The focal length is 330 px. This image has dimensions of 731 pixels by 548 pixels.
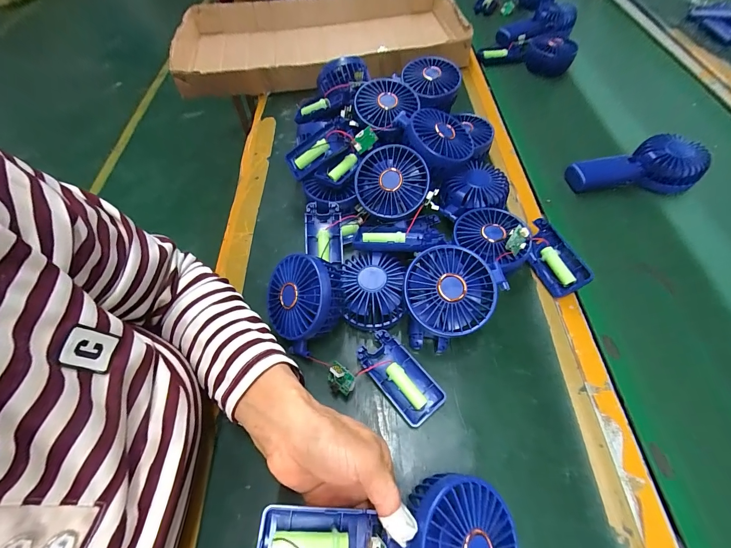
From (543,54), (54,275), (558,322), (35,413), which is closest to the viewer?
(35,413)

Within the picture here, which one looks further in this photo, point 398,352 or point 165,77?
point 165,77

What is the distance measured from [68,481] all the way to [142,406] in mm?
50

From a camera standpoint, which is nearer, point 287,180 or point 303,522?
point 303,522

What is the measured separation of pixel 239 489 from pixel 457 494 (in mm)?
189

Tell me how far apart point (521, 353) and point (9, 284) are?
15.60 inches

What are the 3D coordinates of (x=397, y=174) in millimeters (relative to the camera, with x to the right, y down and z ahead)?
(37, -116, 378)

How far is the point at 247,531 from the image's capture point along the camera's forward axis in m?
0.275

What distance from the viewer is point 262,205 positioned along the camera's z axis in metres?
0.477

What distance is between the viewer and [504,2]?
0.811 metres

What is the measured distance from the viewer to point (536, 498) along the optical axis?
0.277 metres

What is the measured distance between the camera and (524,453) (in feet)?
0.972

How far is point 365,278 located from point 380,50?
490mm

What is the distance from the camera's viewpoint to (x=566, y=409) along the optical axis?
1.032 ft

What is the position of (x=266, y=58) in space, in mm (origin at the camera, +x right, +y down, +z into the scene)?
(-244, -535, 808)

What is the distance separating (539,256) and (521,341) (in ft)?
0.362

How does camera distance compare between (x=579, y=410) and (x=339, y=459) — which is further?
(x=579, y=410)

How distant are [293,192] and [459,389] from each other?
35.8cm

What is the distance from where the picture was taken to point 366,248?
364 millimetres

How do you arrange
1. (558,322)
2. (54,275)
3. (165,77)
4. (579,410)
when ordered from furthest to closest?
(165,77), (558,322), (579,410), (54,275)

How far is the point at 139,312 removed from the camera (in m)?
0.271

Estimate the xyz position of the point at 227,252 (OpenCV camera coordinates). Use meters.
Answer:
(-0.187, -0.029, 0.441)

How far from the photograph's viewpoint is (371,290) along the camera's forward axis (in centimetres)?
34.0
